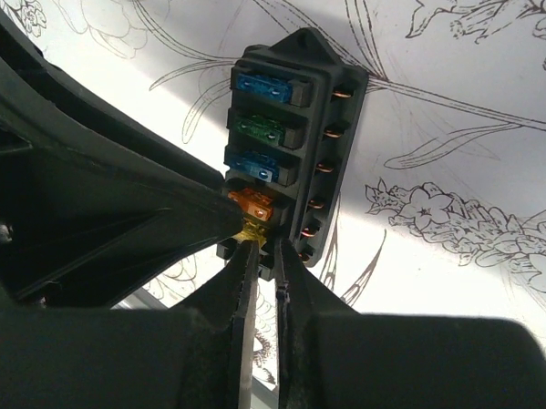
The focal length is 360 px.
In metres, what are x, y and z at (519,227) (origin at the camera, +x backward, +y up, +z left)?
(-0.131, -0.008, -0.090)

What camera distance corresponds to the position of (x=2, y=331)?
0.03 meters

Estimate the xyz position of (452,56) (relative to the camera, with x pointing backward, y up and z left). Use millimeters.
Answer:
(-121, 50, -61)

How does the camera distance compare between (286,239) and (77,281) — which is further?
(286,239)

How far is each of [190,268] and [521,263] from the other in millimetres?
182

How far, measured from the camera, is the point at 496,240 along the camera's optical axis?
13.7 centimetres

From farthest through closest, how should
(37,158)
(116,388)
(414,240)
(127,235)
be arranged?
(414,240) → (127,235) → (37,158) → (116,388)

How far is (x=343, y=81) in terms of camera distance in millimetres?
130

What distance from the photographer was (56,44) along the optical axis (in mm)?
216

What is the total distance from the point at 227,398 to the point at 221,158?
0.446 feet

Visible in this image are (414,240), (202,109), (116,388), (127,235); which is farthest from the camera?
(202,109)

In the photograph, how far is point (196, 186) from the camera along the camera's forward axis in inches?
4.72

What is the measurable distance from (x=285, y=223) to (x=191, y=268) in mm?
112

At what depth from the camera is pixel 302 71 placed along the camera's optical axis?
4.83 inches

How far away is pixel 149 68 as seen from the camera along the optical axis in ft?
0.61

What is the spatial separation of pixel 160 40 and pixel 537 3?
15.4 centimetres

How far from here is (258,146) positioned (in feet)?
0.45

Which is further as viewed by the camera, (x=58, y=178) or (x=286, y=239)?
(x=286, y=239)

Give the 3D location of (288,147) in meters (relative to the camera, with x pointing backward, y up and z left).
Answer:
(-0.127, 0.020, -0.005)

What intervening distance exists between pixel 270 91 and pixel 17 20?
20.8 cm

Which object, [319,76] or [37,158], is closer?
[37,158]

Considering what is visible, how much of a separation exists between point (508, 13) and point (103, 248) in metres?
0.14

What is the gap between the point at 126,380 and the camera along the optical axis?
0.03 meters
